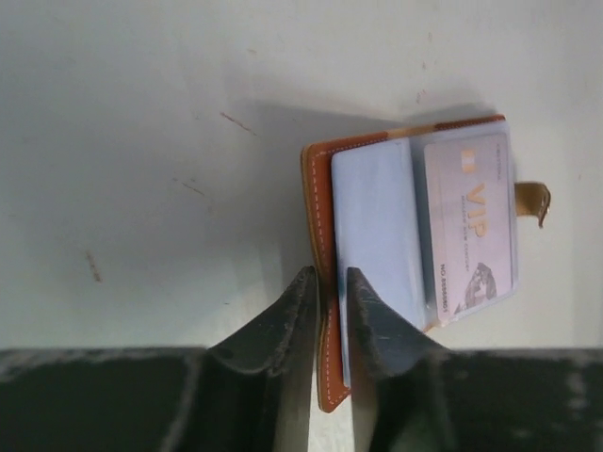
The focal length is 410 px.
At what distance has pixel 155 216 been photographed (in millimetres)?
137

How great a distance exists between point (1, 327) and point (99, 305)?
24 mm

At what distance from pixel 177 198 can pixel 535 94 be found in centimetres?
23.1

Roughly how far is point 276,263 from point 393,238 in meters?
0.051

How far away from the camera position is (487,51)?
218mm

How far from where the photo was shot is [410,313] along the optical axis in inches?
7.22

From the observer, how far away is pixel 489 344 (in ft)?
0.796

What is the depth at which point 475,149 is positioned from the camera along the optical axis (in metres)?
0.190

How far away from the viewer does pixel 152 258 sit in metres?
0.138

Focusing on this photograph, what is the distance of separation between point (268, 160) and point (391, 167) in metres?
0.052

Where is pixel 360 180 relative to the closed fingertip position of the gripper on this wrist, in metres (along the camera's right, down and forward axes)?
(0.012, -0.036, 0.006)

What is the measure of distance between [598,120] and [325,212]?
277 mm

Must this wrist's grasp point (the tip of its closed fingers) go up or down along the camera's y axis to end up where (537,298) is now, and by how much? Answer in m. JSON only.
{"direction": "down", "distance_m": 0.032}

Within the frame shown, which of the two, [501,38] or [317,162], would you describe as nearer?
[317,162]

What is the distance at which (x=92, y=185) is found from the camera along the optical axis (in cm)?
12.7

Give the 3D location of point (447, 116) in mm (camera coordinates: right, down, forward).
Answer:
(76, -57, 205)

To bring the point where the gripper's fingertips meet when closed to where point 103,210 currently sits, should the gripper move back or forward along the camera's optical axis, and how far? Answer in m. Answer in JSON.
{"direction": "back", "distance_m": 0.020}

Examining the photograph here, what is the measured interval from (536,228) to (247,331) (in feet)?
0.793

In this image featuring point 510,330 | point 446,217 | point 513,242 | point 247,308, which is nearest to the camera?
point 247,308

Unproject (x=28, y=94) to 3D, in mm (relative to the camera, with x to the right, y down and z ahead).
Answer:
(-75, -36, 117)

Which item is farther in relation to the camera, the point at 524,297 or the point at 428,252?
the point at 524,297

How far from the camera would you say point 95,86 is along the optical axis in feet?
0.411

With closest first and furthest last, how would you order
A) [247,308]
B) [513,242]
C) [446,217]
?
1. [247,308]
2. [446,217]
3. [513,242]

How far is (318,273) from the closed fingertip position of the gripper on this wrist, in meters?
0.004

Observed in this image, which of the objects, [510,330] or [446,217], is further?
[510,330]

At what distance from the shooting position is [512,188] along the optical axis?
0.206 metres

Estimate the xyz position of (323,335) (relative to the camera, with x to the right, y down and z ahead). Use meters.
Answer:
(0.009, 0.041, 0.151)
